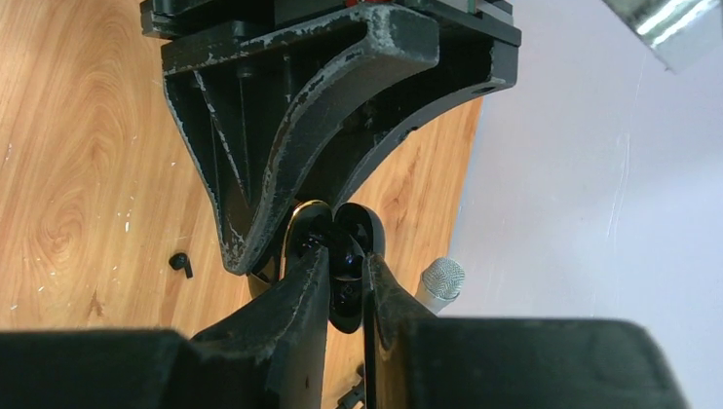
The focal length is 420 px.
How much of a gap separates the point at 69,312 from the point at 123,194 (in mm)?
110

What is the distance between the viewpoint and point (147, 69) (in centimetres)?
37.4

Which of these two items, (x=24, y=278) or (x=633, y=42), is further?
(x=633, y=42)

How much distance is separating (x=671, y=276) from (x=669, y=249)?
3.1 centimetres

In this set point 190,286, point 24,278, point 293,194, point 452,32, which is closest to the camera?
point 452,32

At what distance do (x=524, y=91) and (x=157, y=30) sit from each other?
0.653 metres

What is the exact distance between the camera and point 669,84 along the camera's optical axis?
53.4cm

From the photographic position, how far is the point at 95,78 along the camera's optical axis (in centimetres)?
34.8

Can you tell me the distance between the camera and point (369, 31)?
0.273 ft

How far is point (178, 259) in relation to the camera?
40.7 cm

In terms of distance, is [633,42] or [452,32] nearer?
[452,32]

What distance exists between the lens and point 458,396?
30 millimetres

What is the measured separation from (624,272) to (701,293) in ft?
0.260

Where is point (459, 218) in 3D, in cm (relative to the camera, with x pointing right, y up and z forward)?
(16.7, -2.4, 71.4)

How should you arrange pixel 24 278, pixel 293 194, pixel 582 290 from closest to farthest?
pixel 293 194 → pixel 24 278 → pixel 582 290

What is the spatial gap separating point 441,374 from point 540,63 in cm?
73.5

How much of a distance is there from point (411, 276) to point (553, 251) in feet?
0.688

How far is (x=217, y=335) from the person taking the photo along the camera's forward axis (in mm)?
75

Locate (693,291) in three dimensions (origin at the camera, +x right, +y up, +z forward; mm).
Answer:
(381, -100, 474)

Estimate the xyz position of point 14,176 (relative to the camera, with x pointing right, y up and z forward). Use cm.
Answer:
(-26.8, 2.1, 32.0)

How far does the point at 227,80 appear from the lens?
0.446ft

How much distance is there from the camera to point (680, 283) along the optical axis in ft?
1.584

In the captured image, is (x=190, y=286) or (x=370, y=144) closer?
(x=370, y=144)
